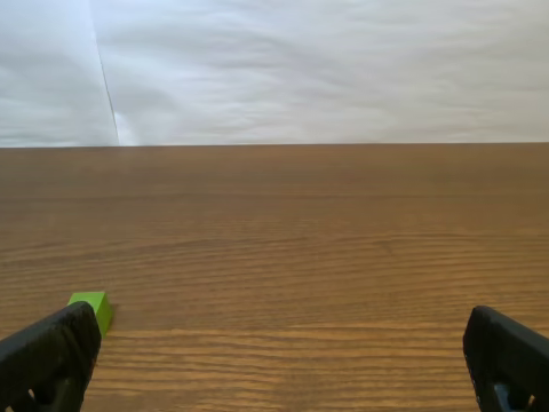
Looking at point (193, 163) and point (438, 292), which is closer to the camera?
point (438, 292)

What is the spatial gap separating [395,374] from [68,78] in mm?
589

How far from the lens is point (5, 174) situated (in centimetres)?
54.0

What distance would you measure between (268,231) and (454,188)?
0.271 metres

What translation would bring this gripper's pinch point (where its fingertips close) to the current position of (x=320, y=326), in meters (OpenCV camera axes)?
(0.037, 0.071, 0.215)

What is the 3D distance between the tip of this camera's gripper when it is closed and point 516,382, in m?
0.052

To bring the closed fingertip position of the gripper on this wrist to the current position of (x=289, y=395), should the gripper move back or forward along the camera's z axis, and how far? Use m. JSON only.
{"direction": "forward", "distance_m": 0.164}

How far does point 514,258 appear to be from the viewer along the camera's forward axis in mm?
383

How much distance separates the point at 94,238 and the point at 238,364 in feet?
0.764

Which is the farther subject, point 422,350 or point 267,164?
point 267,164

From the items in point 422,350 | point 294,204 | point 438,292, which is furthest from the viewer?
point 294,204

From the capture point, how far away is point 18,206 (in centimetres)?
46.8

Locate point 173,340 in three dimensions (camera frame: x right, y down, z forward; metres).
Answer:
(-0.081, 0.109, 0.301)

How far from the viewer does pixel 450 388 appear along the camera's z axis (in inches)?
10.36

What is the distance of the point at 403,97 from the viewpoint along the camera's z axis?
59.3 cm

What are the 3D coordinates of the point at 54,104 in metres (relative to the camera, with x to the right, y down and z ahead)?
(-0.344, -0.158, 0.588)

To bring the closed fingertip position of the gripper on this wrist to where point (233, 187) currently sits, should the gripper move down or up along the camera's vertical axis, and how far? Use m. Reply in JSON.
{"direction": "up", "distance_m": 0.056}

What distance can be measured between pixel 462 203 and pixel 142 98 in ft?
1.607

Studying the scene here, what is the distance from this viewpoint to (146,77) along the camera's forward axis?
1.867 ft

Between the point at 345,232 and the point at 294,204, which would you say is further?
the point at 294,204

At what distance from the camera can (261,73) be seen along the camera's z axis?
1.871ft

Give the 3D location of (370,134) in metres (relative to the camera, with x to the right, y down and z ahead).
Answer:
(0.161, -0.120, 0.626)

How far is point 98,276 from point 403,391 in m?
0.289

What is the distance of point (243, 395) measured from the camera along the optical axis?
0.261 meters

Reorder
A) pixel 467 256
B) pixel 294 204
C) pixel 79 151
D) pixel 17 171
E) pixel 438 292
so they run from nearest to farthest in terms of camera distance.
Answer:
pixel 438 292 → pixel 467 256 → pixel 294 204 → pixel 17 171 → pixel 79 151

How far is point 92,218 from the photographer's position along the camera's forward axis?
1.475ft

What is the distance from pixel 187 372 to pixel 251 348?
0.167 ft
